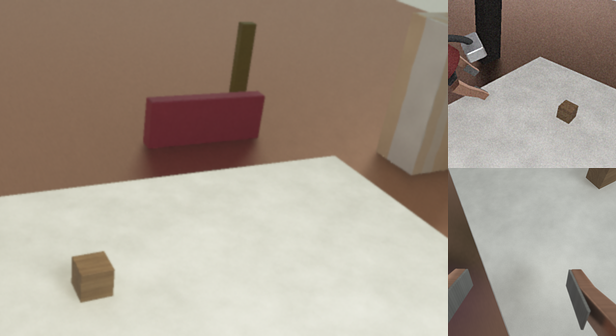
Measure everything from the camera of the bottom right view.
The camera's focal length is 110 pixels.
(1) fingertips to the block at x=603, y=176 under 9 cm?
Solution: no
